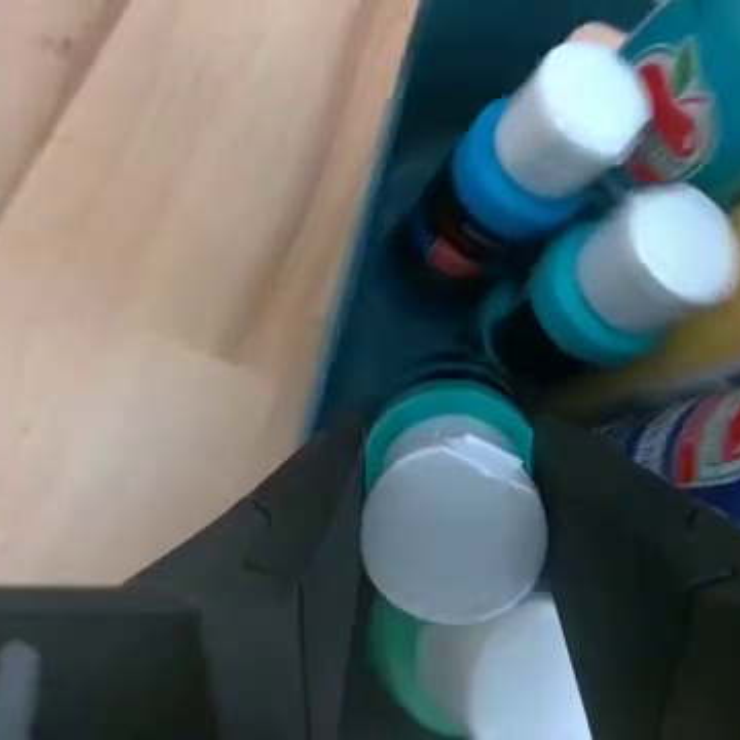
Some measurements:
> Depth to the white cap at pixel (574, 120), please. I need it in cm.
13.2 centimeters
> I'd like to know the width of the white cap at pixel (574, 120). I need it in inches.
1.3 inches
